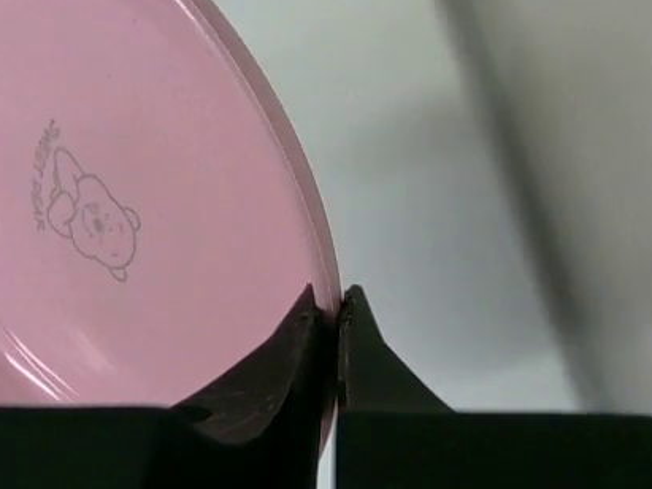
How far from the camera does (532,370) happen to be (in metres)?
0.433

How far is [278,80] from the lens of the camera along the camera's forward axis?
1.626 feet

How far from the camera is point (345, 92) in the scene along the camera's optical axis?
484mm

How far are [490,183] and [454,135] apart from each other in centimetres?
4.6

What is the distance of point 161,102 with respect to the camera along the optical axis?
0.486ft

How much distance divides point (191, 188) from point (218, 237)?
0.014 metres

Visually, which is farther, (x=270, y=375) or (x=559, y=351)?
(x=559, y=351)

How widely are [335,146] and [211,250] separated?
13.03 inches

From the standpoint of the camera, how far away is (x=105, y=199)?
17.4 cm

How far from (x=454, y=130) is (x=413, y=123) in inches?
1.26

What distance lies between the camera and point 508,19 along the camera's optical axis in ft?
1.412

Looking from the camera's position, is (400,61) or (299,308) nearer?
(299,308)

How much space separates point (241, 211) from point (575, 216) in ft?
1.082

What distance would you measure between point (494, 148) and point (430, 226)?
76mm

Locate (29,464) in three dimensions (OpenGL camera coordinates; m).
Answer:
(-0.015, -0.011, -0.033)

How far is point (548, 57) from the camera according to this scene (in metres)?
0.384

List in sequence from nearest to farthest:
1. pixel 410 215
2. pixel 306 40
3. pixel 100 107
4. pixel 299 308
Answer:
1. pixel 299 308
2. pixel 100 107
3. pixel 410 215
4. pixel 306 40

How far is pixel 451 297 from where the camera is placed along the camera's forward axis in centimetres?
45.0

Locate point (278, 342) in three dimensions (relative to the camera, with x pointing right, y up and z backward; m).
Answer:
(-0.008, -0.016, -0.107)

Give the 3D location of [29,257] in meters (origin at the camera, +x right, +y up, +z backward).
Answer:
(-0.094, -0.004, -0.201)

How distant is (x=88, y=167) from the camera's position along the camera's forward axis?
6.77 inches

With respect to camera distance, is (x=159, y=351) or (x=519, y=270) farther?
(x=519, y=270)

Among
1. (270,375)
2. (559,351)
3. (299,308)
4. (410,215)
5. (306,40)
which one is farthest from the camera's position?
(306,40)
